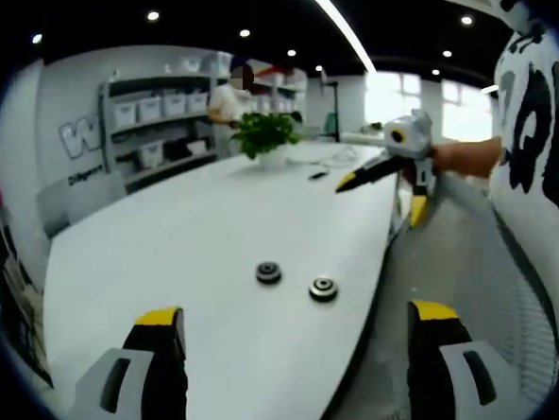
Point (435, 190) from point (194, 373), distance, in cm?
=> Around 46.6 centimeters.
Point (302, 96) nearer to the lens than point (186, 216)?
=> No
Looking at this photo, is point (166, 86) farther from the camera than point (206, 146)?
=> No
Tell me the distance from the viewpoint to point (194, 373). Measure in cm.
=> It's about 16.9 centimeters away.
